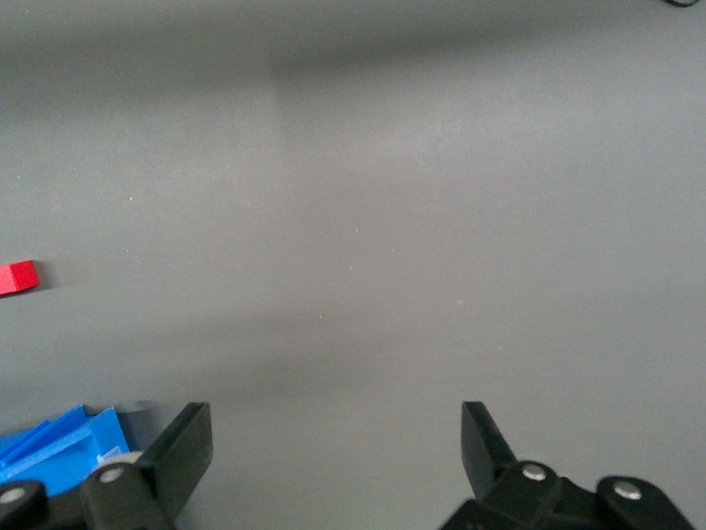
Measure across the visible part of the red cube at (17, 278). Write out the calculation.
Real size ≈ 3.8 cm
Edge pixels: (15, 262), (20, 291)
Size in the image = √((20 − 15)² + (291 − 262)²) = 29 px
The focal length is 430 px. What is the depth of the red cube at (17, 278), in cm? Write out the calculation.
Distance from the camera = focal length × real size ÷ size in the image = 430 × 3.8 ÷ 29 = 56.3 cm
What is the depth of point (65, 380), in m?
0.606
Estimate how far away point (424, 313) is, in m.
0.580
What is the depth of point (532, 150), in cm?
53.6
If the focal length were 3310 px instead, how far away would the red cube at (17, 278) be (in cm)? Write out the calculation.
Distance from the camera = focal length × real size ÷ size in the image = 3310 × 3.8 ÷ 29 = 433.7 cm
